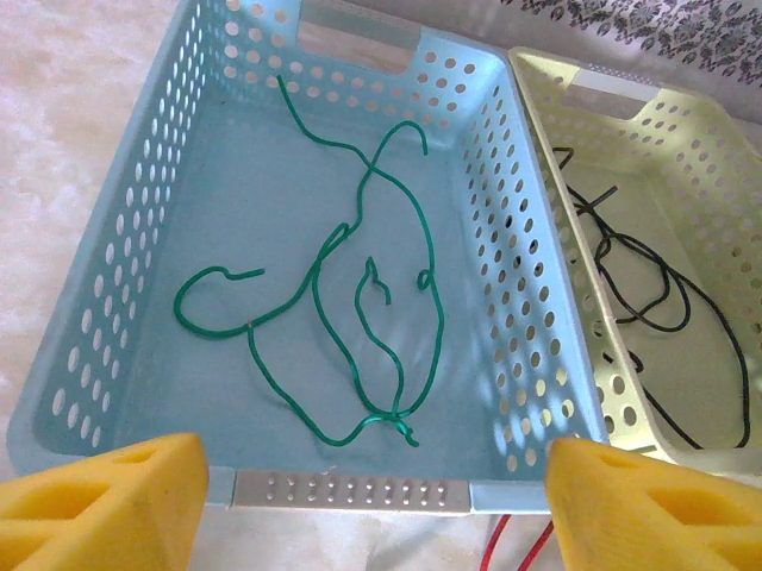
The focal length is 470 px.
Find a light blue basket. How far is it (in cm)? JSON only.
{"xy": [216, 181], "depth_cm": 29.7}
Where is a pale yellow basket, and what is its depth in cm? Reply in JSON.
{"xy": [684, 167], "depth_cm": 41.1}
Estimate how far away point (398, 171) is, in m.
0.349
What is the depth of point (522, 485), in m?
0.166
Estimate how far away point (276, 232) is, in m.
0.291
